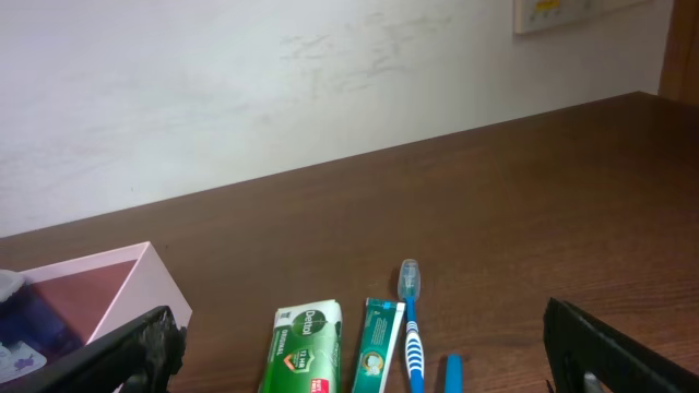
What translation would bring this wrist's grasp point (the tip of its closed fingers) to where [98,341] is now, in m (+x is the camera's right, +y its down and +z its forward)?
(-0.049, -0.006, -0.024)

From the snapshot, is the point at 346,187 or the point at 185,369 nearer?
the point at 185,369

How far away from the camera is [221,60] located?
1.770ft

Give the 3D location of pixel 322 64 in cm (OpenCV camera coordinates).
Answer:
(-3.7, -20.5, 55.6)

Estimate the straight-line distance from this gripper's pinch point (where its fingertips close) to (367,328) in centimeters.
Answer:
20.2

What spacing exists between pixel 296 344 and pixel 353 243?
0.531 feet

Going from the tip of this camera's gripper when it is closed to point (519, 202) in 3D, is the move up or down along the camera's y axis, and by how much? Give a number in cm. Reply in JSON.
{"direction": "up", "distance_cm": 2.6}

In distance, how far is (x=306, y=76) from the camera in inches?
22.11

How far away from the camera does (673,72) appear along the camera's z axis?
596 mm

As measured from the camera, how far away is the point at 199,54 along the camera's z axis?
53.2cm

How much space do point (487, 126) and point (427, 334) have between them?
1.478 ft

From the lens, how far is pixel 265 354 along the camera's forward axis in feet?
0.98

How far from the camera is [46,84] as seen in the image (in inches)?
20.97

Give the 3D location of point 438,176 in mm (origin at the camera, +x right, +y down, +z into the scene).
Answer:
(131, -27, 502)

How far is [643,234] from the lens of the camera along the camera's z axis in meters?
0.33

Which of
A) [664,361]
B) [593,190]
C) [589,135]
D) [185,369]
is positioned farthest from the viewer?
[589,135]

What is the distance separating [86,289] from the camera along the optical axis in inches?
13.07

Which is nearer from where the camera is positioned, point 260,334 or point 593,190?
point 260,334

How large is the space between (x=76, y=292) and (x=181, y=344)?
0.33 metres

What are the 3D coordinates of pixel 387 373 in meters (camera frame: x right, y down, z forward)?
(0.028, 0.123, 0.244)

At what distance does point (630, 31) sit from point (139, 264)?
77.5cm

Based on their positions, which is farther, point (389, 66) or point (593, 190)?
point (389, 66)

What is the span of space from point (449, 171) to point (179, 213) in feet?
1.40

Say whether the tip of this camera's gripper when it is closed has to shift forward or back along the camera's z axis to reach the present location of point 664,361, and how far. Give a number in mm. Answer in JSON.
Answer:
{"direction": "back", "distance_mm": 33}

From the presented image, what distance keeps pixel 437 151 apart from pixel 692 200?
1.013 ft

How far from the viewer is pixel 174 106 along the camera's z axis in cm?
56.4

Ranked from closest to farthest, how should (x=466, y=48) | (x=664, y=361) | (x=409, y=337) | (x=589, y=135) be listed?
(x=664, y=361), (x=409, y=337), (x=589, y=135), (x=466, y=48)
